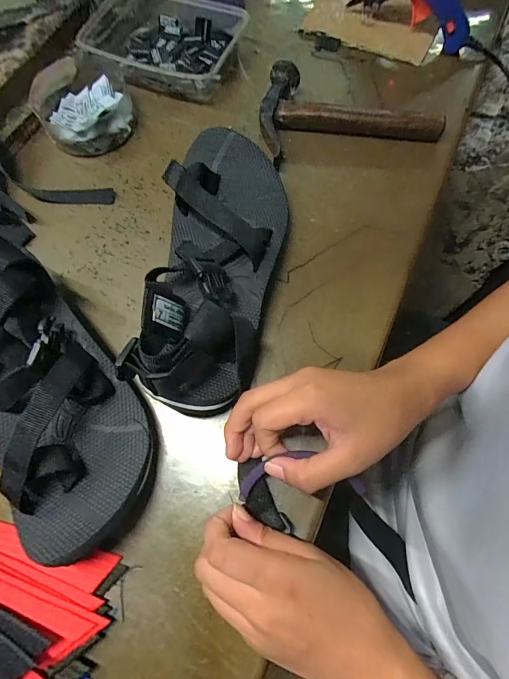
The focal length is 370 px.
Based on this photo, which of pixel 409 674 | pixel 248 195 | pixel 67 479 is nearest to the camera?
pixel 409 674

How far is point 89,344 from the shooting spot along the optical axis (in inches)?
11.20

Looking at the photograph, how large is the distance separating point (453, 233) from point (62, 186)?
2.178 ft

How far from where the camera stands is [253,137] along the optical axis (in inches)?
16.19

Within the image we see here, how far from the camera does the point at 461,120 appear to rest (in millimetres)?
392

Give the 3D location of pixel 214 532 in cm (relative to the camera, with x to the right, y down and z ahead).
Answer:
(-2.4, 11.5, 21.7)

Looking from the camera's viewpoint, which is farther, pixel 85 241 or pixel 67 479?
pixel 85 241

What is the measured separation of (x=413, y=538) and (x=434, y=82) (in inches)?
18.88

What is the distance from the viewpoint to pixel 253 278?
304mm

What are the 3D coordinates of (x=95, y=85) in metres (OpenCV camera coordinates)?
(-0.174, -0.278, 0.401)

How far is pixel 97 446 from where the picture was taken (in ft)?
0.873

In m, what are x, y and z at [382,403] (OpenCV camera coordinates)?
(0.083, 0.042, 0.238)

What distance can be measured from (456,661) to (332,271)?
0.326 meters

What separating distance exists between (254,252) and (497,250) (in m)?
0.608

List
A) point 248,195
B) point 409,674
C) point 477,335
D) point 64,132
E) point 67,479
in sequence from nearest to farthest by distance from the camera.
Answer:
point 409,674, point 67,479, point 477,335, point 248,195, point 64,132

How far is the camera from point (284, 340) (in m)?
0.315

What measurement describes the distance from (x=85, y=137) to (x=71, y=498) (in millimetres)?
349

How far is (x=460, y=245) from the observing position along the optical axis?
72.2 cm

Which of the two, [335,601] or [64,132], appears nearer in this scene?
[335,601]

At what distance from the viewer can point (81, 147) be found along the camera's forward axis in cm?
39.1

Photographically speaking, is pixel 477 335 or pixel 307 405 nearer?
pixel 307 405

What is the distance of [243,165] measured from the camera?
0.341 m

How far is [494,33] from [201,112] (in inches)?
16.08
